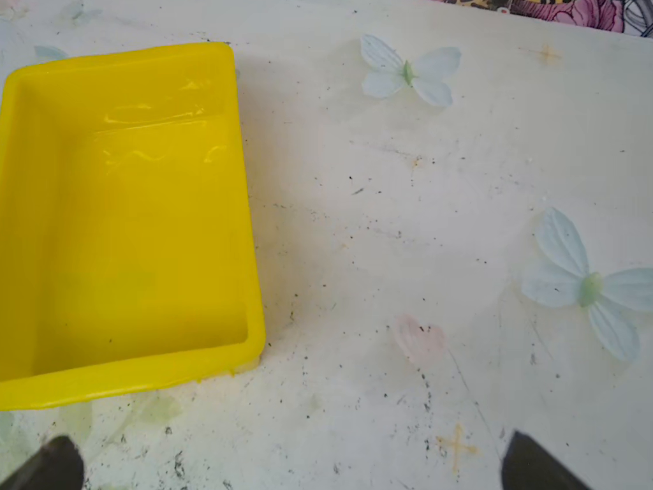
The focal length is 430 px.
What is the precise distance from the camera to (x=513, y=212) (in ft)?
1.226

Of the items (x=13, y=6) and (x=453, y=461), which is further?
(x=13, y=6)

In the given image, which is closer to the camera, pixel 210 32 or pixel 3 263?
pixel 3 263

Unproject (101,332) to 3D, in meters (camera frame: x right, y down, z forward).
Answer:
(-0.167, 0.060, 0.307)

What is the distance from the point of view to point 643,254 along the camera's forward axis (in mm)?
364

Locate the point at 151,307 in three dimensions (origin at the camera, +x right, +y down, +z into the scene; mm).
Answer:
(-133, 44, 316)

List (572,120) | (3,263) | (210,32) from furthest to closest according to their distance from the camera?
(210,32), (572,120), (3,263)

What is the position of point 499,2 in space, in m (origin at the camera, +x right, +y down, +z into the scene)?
(0.196, -0.261, 0.493)

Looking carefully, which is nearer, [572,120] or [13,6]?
[572,120]

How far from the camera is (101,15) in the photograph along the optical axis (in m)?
0.448

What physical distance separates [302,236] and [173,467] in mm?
177

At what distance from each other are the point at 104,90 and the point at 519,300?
36.7 centimetres

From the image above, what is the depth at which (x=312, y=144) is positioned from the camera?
1.280 ft

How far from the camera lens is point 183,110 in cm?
37.5

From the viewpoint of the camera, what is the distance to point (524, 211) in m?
0.374

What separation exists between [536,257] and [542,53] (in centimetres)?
22.3

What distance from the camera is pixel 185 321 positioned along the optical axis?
1.029 feet

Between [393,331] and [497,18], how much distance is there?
353mm

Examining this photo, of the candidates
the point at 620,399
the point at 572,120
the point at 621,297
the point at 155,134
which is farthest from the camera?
the point at 572,120

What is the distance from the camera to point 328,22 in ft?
1.503

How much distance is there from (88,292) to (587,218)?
40.6 cm

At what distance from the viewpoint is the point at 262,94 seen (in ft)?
1.352

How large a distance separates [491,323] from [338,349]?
11.6 centimetres
